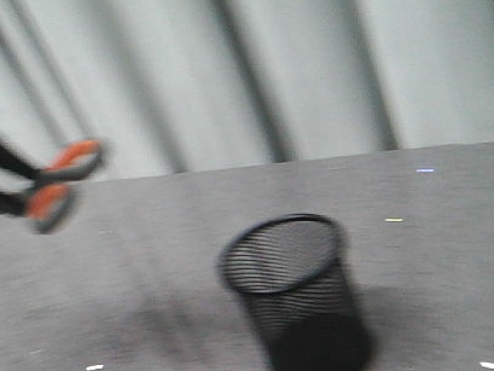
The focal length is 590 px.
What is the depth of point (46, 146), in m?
0.905
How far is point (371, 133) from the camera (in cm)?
67.1
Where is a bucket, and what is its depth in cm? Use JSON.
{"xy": [294, 302], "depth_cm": 36.6}
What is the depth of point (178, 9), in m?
0.654
